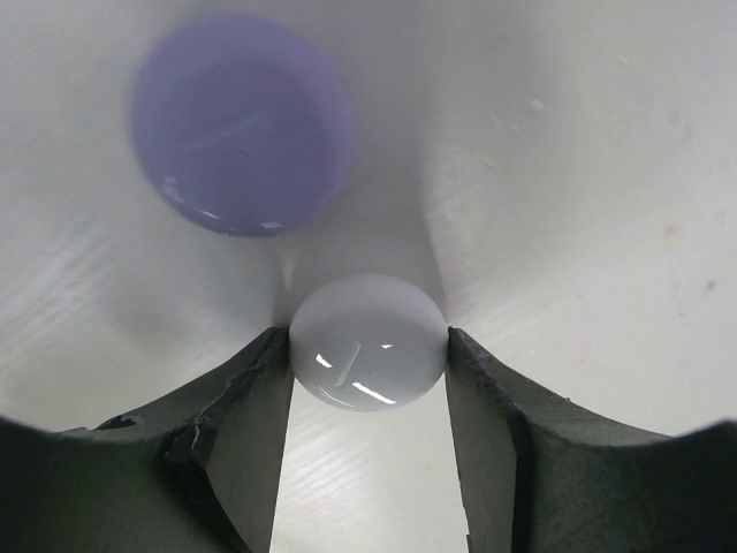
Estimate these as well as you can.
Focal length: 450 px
Prompt: What's the depth to the point at [251, 413]? Answer in inches.
Response: 3.8

Prompt: i need the depth for the point at [608, 354]
Answer in inches.
Response: 7.0

Prompt: Depth estimate for the point at [492, 67], please. Answer in inches.
Response: 4.4

